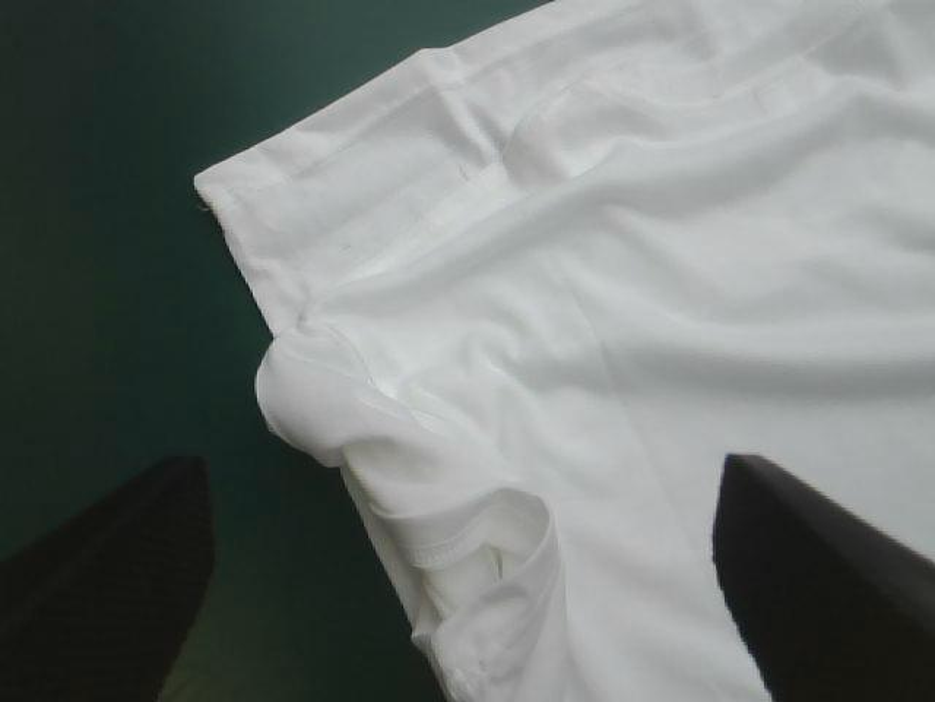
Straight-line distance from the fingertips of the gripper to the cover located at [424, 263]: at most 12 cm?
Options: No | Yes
No
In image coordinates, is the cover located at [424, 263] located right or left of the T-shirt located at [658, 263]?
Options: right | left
left
